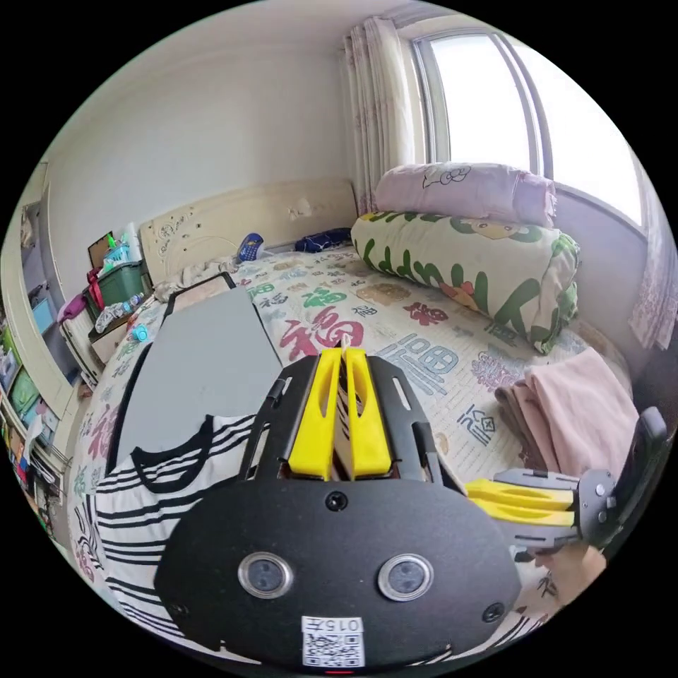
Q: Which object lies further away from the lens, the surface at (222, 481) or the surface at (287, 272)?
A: the surface at (287, 272)
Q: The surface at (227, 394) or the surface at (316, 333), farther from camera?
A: the surface at (316, 333)
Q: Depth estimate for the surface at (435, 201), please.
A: 818 mm
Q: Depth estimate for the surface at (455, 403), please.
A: 440 mm
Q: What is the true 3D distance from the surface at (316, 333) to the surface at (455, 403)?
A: 502 mm
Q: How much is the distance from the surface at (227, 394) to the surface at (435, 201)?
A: 1260 mm
